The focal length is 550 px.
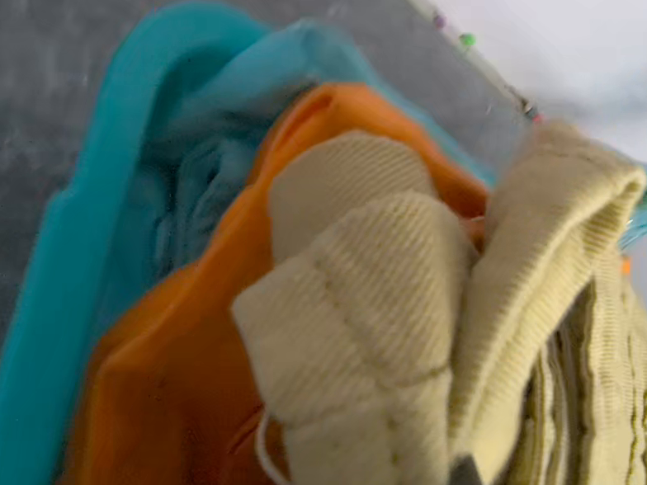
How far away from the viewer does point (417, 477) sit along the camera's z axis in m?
0.066

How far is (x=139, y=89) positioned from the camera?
0.479 feet

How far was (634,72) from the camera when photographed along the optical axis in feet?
1.629

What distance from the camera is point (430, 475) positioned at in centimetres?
6.6

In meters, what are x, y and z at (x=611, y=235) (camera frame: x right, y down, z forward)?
(0.049, -0.001, 0.091)

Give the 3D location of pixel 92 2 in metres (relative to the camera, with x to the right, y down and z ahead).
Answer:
(-0.099, -0.098, 0.240)

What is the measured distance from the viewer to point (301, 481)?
70mm

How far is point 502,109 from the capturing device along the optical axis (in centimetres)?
52.9

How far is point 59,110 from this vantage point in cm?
23.3

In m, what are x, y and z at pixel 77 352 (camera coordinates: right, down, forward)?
(-0.056, 0.022, 0.139)

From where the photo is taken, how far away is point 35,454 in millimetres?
135

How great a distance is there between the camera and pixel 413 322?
0.070 m
